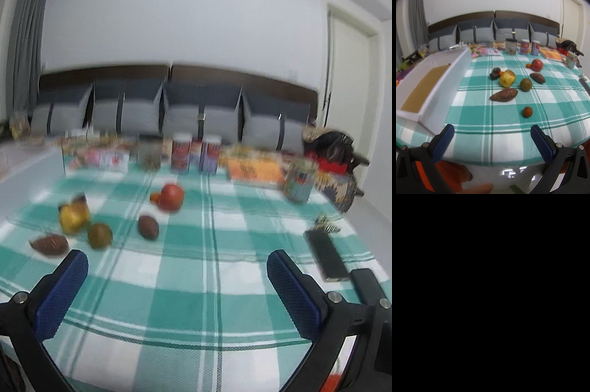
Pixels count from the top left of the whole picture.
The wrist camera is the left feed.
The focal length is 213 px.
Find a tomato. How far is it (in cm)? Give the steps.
Position in the image: (172, 197)
Opposite edges: (167, 212), (174, 183)
Size in the image = sqrt((174 - 167)**2 + (212 - 183)**2) = 30 px
Physical size ~ 6.9 cm
Depth = focal length * physical size / size in the image = 213 * 6.9 / 30 = 49.0 cm
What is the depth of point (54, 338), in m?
0.195
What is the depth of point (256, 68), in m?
1.477
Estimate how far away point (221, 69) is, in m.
1.445
